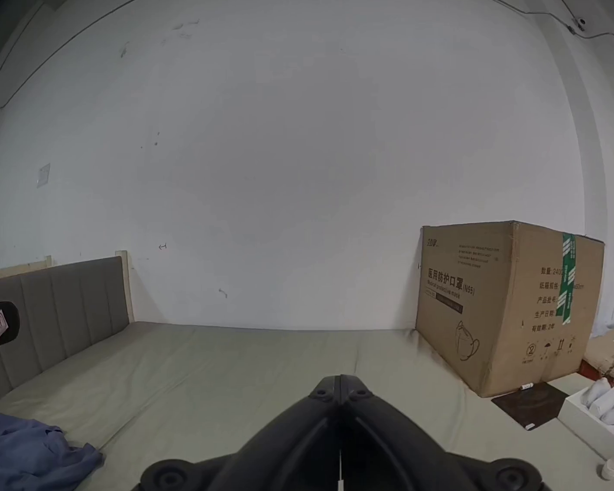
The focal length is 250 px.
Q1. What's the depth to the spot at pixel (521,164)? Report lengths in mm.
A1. It's 966 mm away.

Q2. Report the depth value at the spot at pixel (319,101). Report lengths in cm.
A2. Roughly 105.9 cm.

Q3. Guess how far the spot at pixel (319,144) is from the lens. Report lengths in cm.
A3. It's roughly 107.2 cm from the lens.

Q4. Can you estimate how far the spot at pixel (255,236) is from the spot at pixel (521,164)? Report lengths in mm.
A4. 1466 mm or so.

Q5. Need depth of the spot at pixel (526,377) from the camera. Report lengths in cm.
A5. Approximately 45.2 cm.

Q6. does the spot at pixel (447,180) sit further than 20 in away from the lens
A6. yes

